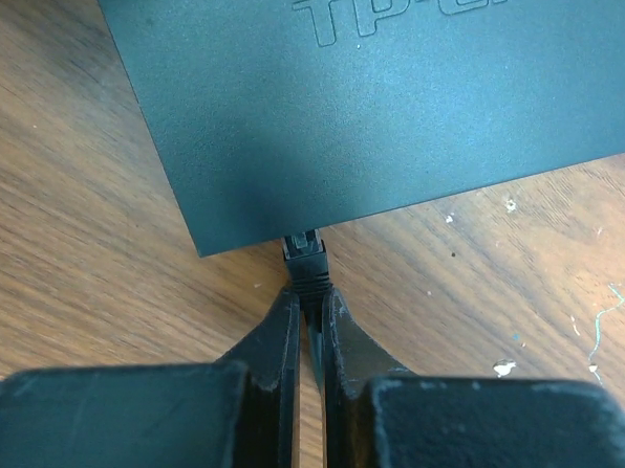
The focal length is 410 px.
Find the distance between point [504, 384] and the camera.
33 millimeters

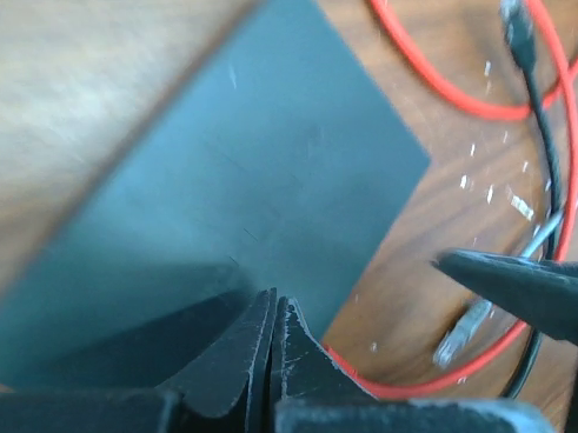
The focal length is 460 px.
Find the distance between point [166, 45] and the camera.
167 millimeters

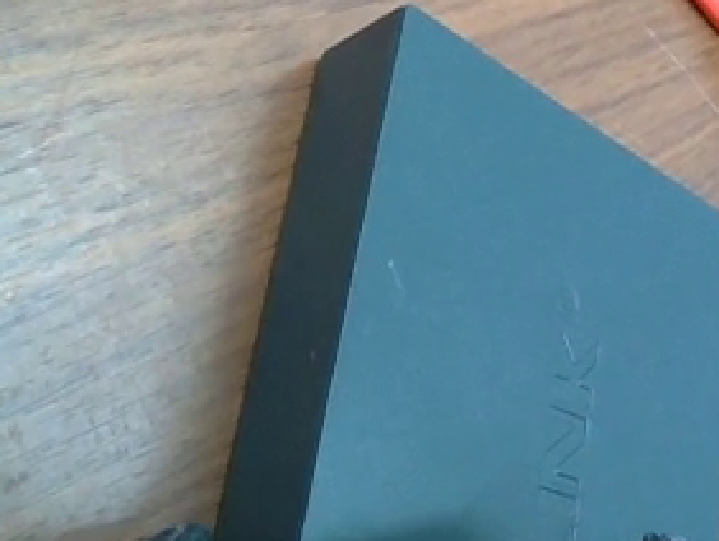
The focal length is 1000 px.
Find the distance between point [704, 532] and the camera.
185 millimeters

